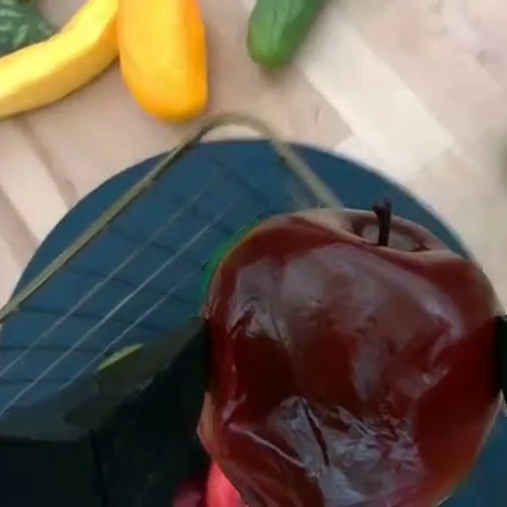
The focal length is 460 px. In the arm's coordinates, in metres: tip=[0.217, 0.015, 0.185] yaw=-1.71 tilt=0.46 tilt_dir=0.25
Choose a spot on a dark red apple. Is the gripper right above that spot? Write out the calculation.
Dark red apple: pixel (352, 354)
Spot straight below the gripper: (348, 333)
Offset right in the image ~ 0.002 m
Offset up in the image ~ -0.003 m
Image right, in the arm's axes = (cos(yaw), sin(yaw)) = (cos(-1.71), sin(-1.71)) = (-0.139, -0.990)
Image up, in the arm's axes = (-sin(yaw), cos(yaw)) = (0.990, -0.139)
Move = offset right * image right + offset up * image up = 0.002 * (-0.139, -0.990) + (-0.003) * (0.990, -0.139) = (-0.003, -0.002) m
New position = tip + move = (0.217, 0.015) + (-0.003, -0.002) = (0.214, 0.013) m
Length of the move = sqrt((-0.003)**2 + (-0.002)**2) = 0.004 m
Lined up (within 0.02 m)? 0.004 < 0.02, so yes
